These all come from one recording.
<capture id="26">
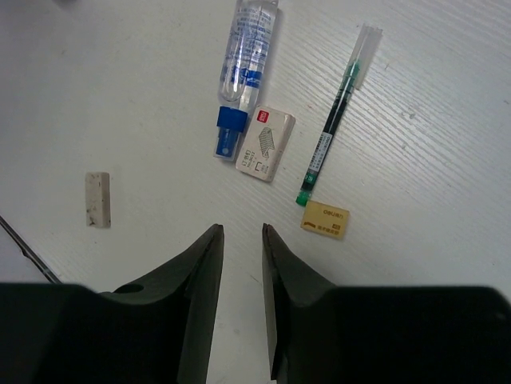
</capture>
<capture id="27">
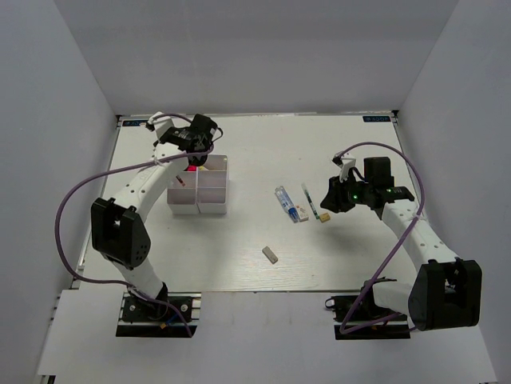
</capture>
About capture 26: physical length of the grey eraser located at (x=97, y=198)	5.4 centimeters
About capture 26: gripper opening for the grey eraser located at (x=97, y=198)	2.3 centimeters
